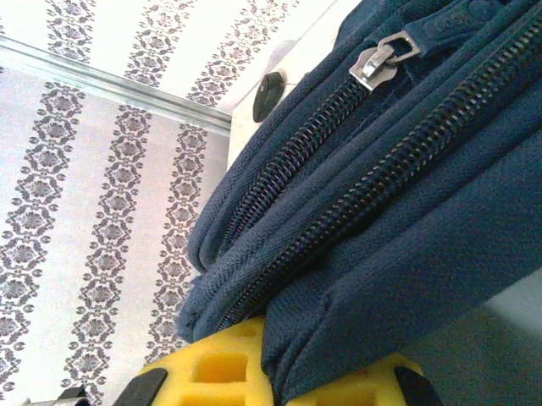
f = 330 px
| the spot at pixel (295,318) depth value | 0.065 m |
| farther from camera (the spot at pixel (90,69) vs the spot at pixel (448,133)) | The spot at pixel (90,69) |
| depth to the spot at pixel (292,285) | 0.071 m |
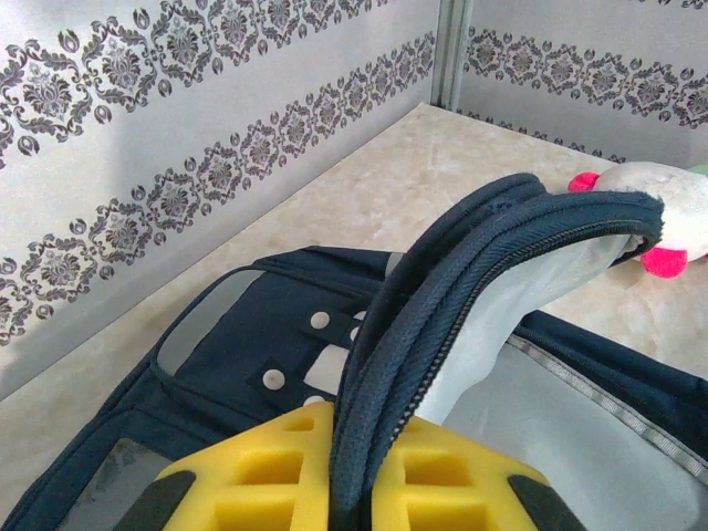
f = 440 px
| the spot at pixel (510,382) depth value | 0.289 m |
| farther from camera (the spot at pixel (389,290) vs the spot at pixel (268,64)) | The spot at pixel (268,64) |
| depth to the spot at pixel (39,127) | 0.318 m |
